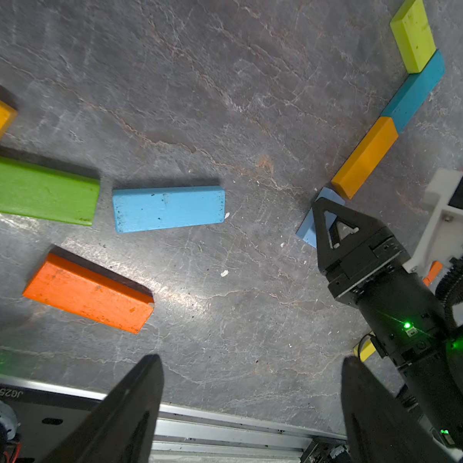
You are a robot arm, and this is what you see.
Along the gripper's forward direction, how far do the fingertips have left to the orange block near column 65, row 285 in cm? A rough figure will do. Tell me briefly. -> I'd say 9 centimeters.
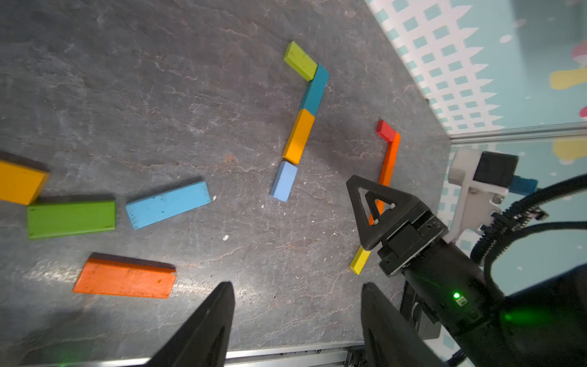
Along the gripper's forward direction, how far do the fingertips have left to the orange block near column 107, row 277 in cm? A rough figure will do. Tell me briefly. -> I'd say 9 centimeters.
